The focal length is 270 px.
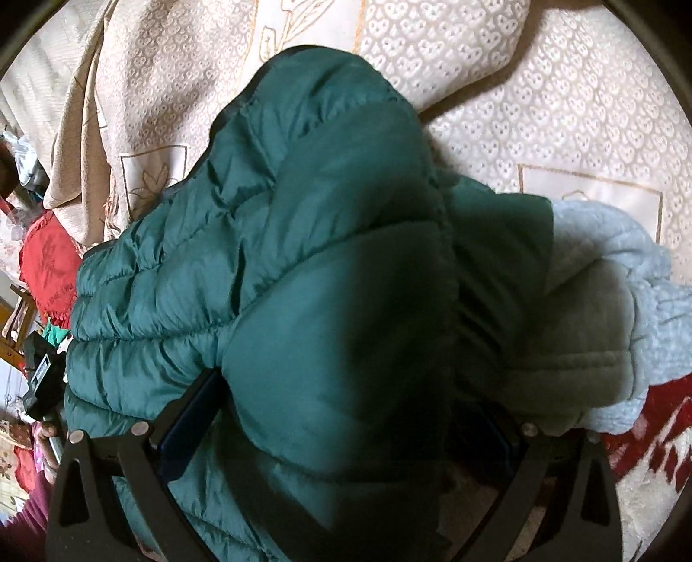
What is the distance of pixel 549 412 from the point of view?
6.8cm

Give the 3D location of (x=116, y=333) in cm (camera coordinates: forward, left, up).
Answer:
(12.2, 13.5, -2.4)

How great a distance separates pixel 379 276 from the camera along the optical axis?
5.9cm

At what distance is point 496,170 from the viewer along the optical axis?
0.399ft

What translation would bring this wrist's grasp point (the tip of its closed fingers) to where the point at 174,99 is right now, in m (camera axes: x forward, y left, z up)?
(0.036, 0.153, 0.223)

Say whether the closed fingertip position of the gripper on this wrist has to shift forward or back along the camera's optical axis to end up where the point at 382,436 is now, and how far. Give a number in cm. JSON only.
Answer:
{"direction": "back", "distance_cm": 7.3}

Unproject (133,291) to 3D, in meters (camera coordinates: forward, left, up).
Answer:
(0.120, 0.114, 0.003)

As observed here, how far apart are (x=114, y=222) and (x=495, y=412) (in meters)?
0.483

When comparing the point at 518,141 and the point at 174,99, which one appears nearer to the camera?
the point at 518,141

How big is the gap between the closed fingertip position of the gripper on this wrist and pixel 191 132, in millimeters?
254

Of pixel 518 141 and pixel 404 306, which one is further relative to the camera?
pixel 518 141

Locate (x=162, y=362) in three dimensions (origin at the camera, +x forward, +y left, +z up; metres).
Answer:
(0.104, 0.082, -0.031)

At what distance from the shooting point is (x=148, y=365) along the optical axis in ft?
0.346

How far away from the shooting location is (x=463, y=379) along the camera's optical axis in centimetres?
8.0

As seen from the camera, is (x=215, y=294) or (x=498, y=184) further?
(x=498, y=184)

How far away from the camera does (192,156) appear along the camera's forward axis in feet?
0.709

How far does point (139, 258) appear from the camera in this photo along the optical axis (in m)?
0.127

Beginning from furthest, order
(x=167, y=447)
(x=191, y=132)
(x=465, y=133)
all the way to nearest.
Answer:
(x=191, y=132), (x=465, y=133), (x=167, y=447)

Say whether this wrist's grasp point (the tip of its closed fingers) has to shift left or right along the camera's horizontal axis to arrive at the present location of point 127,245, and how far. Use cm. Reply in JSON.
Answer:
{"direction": "left", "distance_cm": 13.7}

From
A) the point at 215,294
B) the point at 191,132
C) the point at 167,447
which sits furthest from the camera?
the point at 191,132

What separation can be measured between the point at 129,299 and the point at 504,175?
231mm

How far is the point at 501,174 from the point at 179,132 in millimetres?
284

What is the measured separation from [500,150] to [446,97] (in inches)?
1.70

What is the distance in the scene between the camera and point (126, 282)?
0.409 ft

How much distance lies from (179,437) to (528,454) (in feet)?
0.347

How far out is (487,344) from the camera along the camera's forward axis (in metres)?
0.079

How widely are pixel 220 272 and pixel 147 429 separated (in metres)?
0.062
